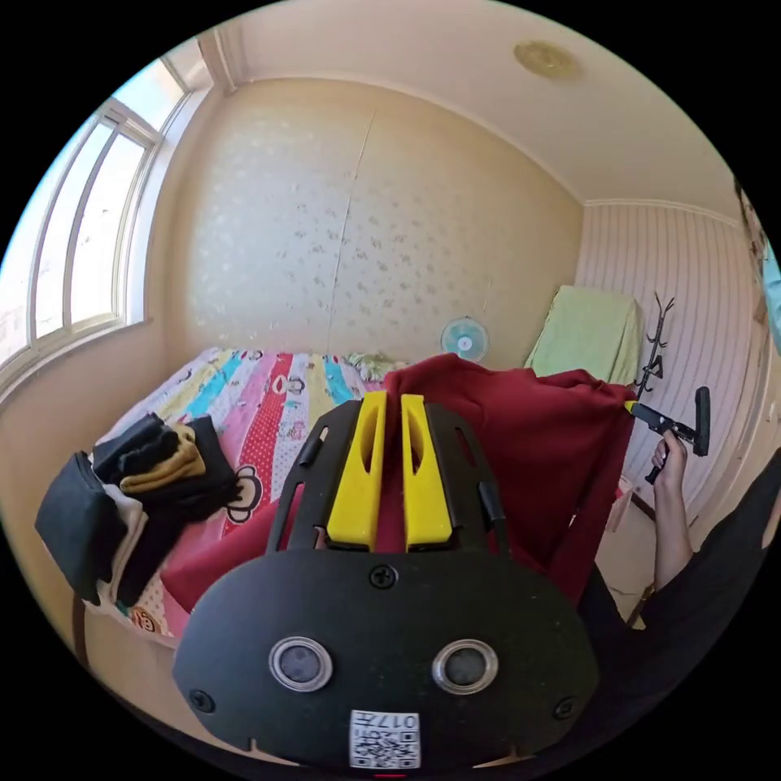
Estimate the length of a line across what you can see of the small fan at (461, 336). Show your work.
Physical size ≈ 36.4 cm
Edges: (444, 330), (488, 345)
Apparent size = √((488 - 444)² + (345 - 330)²) = 46 px
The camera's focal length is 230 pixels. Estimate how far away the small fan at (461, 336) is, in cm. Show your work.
Depth = focal length · physical size / apparent size = 230 · 36.4 / 46 = 182.0 cm
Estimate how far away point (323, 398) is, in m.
1.138
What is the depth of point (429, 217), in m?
1.486
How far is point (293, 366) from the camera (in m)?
1.460
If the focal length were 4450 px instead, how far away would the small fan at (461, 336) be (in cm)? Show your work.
Depth = focal length · physical size / apparent size = 4450 · 36.4 / 46 = 3521.3 cm
